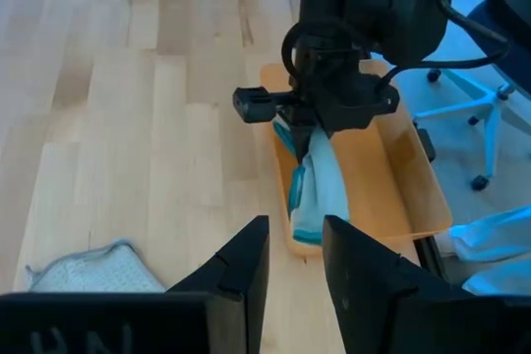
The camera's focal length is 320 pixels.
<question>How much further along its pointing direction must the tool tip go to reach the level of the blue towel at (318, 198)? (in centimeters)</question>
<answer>20.9</answer>
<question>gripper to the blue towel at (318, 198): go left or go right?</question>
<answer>right</answer>
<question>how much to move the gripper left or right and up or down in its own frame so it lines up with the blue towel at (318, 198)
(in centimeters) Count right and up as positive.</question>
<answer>[4.6, -7.5]</answer>
